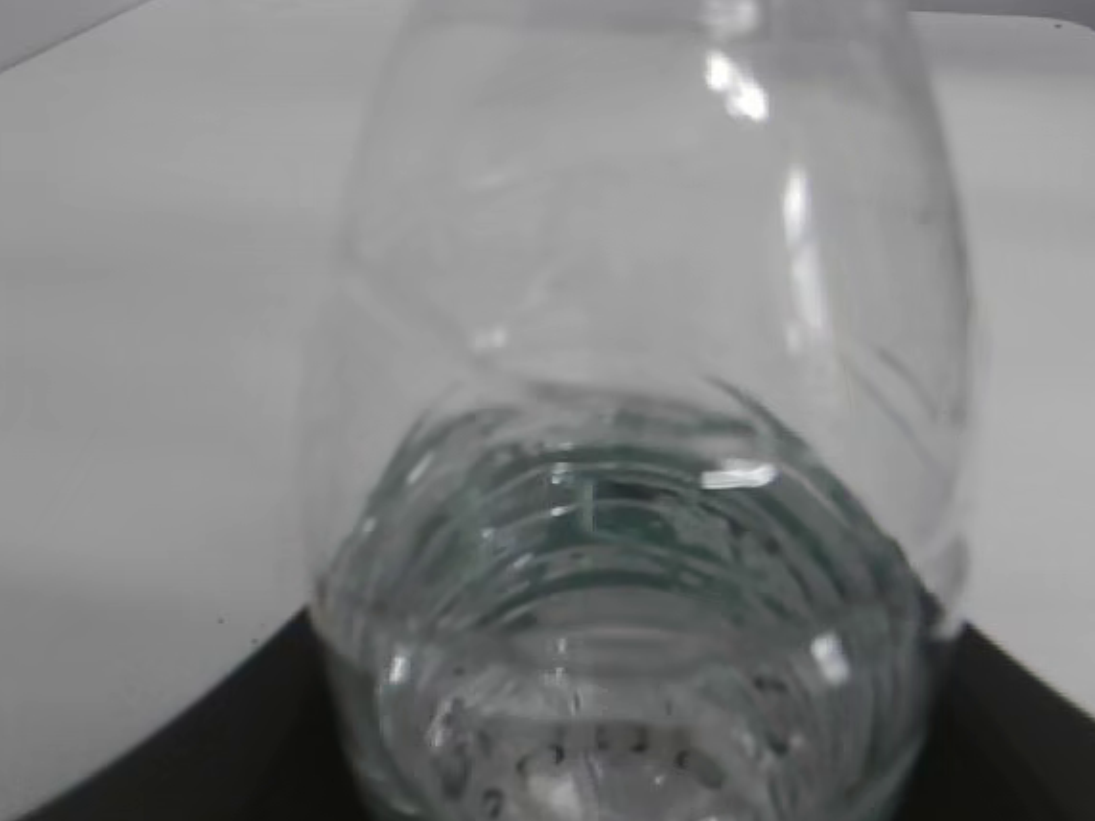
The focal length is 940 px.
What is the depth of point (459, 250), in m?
0.347
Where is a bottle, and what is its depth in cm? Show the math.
Location: (637, 399)
Edges: (319, 377), (969, 377)
Apparent span = 969 - 319 = 650 px
Physical span ≈ 20.2 cm
Depth = focal length · physical span / apparent span = 940 · 20.2 / 650 = 29.2 cm
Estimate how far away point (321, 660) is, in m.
0.092
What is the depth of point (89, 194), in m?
0.377
